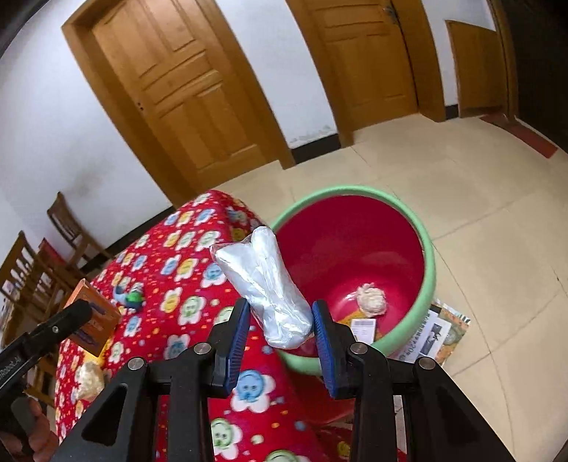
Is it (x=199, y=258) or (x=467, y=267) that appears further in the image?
(x=467, y=267)

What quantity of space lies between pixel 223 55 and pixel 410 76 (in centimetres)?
144.3

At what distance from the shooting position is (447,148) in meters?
1.128

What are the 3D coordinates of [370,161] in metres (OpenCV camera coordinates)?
(0.536, -0.439, 1.298)

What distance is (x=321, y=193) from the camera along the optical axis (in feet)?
1.067

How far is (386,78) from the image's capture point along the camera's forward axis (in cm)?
136.5

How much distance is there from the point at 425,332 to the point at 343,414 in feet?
0.780

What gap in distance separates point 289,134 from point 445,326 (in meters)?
1.387

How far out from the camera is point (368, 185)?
1157 mm

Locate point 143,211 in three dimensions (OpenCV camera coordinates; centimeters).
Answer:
(-117.2, -17.9, 164.2)

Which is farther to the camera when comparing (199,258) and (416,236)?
(199,258)

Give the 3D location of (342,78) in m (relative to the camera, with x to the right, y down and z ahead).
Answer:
(0.425, -1.121, 1.351)

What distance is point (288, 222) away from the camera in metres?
0.345

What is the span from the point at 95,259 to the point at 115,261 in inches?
83.65

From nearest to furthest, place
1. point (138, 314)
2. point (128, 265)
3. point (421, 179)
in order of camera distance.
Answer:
point (138, 314), point (128, 265), point (421, 179)

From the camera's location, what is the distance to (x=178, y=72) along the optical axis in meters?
1.171

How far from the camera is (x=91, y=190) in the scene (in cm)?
138.1

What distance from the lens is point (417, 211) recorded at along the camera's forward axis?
35.90 inches

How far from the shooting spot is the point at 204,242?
313 millimetres

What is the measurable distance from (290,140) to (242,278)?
1.477 metres

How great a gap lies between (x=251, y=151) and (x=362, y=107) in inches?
36.75

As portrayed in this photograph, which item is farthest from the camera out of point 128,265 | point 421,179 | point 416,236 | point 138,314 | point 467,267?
point 421,179

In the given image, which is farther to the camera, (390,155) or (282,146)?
(282,146)
